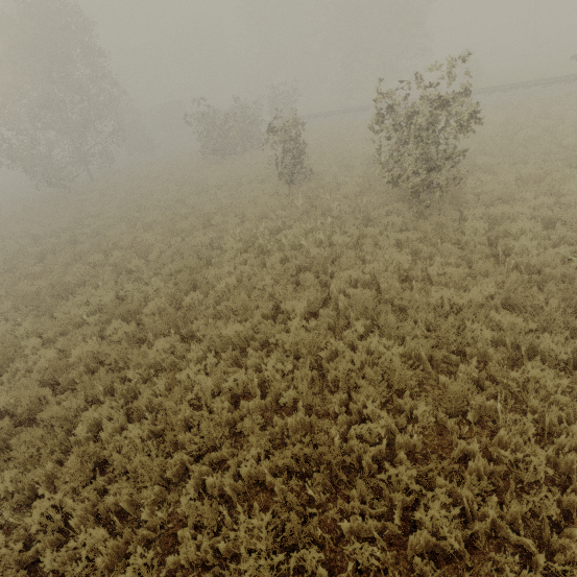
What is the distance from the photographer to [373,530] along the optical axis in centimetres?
399

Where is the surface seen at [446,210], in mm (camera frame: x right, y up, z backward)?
(4553, 2291, -9933)

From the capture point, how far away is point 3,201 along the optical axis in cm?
3370

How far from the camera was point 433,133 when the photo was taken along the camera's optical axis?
9.44 meters

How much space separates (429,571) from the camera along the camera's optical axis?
11.8ft

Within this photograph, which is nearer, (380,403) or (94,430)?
(380,403)

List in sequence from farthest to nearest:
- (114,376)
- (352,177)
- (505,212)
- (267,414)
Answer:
(352,177), (505,212), (114,376), (267,414)

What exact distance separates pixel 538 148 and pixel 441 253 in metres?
7.95

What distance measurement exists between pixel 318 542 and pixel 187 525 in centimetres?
179

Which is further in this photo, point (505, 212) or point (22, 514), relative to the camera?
point (505, 212)

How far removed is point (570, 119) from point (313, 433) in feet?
61.0

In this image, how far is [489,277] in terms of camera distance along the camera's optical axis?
7.21 m

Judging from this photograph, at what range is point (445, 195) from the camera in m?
11.3

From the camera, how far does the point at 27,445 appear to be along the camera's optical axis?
218 inches

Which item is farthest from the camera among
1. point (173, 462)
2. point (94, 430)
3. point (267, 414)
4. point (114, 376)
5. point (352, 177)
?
point (352, 177)

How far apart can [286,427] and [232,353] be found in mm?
2024

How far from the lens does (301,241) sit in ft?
32.4

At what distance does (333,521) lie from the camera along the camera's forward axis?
4.29 meters

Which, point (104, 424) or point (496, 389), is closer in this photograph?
point (496, 389)

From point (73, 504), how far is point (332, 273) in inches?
274

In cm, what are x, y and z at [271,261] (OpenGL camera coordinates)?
(-48, 76, -917)

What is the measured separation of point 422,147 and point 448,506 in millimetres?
9083
